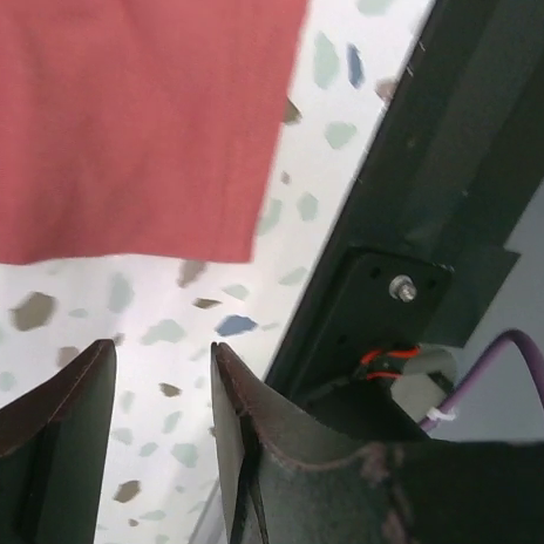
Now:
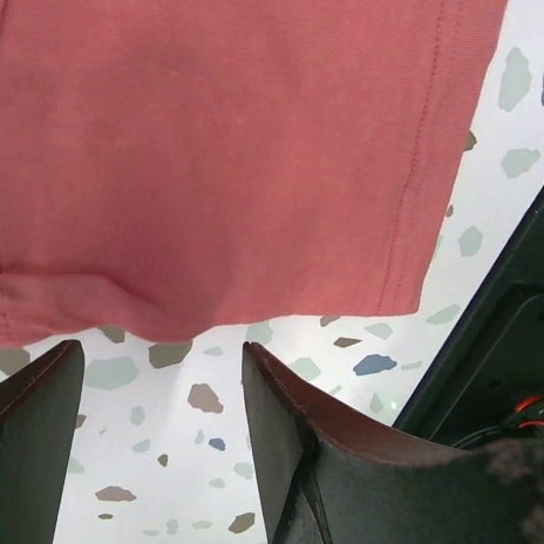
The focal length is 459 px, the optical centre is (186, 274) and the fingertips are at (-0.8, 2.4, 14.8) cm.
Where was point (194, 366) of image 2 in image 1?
[60, 328]
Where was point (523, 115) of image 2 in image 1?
[337, 93]
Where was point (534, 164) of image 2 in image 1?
[352, 137]
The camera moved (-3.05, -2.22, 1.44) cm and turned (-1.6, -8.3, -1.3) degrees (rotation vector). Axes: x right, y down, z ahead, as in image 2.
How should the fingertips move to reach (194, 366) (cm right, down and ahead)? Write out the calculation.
Match in image 1: (60, 328)
Lens distortion: small
Corrected for the turn = (60, 328) rotated by (1.6, 8.3, 1.3) degrees = (128, 312)
Disparity in x = 128 - 194 = -66 px
Pixels from centre = 128 - 186 = -58 px
Depth = (focal length * move right - pixels from centre * move ahead) / disparity = (459 * (-3.05) - (-58) * 1.44) / (-66) = (-1399.95 - (-83.52)) / (-66) = -1316.43 / (-66) = 19.9 cm
Right of the camera = (x - centre x) * depth / focal length = (194 - 186) * 19.9 / 459 = 0.3 cm
Down from the camera = (y - centre y) * depth / focal length = (366 - 274) * 19.9 / 459 = 4.0 cm
From the fingertips = (right, down, depth) - fingertips = (0.3, 4.0, 19.9) - (-0.8, 2.4, 14.8) = (1.1, 1.6, 5.1) cm
If I closed now, would that point be between the fingertips? no
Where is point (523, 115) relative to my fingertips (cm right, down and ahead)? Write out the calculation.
Match in image 1: (337, 93)
Lens distortion: small
Corrected for the turn = (337, 93) rotated by (1.6, 8.3, 1.3) degrees = (422, 71)
Disparity in x = 422 - 523 = -101 px
Pixels from centre = 422 - 186 = 236 px
Depth = (focal length * move right - pixels from centre * move ahead) / disparity = (459 * (-3.05) - 236 * 1.44) / (-101) = (-1399.95 - 339.84) / (-101) = -1739.79 / (-101) = 17.2 cm
Right of the camera: about 12.8 cm
Down from the camera: about -6.1 cm
From the fingertips = (right, down, depth) - fingertips = (12.8, -6.1, 17.2) - (-0.8, 2.4, 14.8) = (13.6, -8.5, 2.4) cm
If I closed now, would that point be between the fingertips? no
